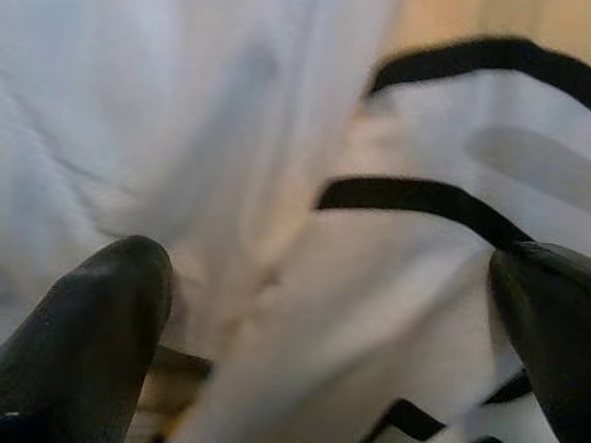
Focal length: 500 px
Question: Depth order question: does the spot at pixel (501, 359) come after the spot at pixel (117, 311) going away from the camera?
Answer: Yes

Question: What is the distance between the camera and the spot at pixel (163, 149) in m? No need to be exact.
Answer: 0.10 metres

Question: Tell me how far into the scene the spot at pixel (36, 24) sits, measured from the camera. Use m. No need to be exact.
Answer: 0.09 metres

